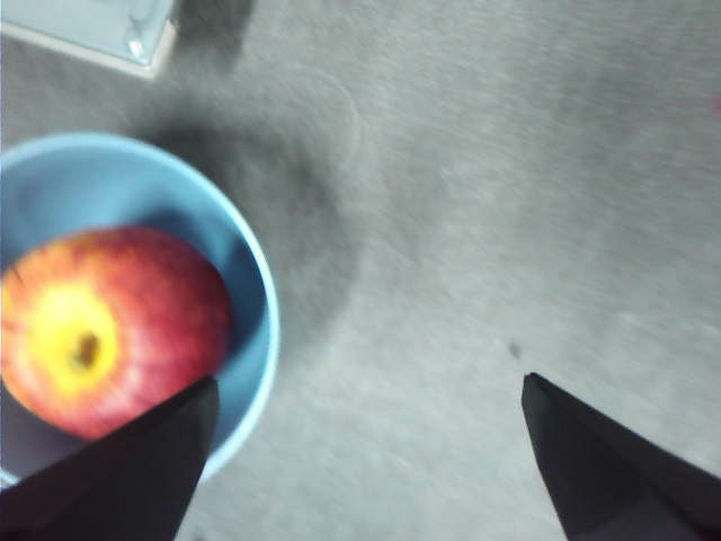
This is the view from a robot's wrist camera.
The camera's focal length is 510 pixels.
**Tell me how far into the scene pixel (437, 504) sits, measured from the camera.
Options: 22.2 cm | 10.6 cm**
22.2 cm

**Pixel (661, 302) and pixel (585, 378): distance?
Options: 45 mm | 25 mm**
45 mm

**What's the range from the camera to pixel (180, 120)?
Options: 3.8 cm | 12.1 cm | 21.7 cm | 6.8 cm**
21.7 cm

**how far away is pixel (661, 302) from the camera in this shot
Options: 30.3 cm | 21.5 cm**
21.5 cm

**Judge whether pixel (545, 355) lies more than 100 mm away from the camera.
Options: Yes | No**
Yes

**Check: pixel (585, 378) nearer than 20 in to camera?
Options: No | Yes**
Yes

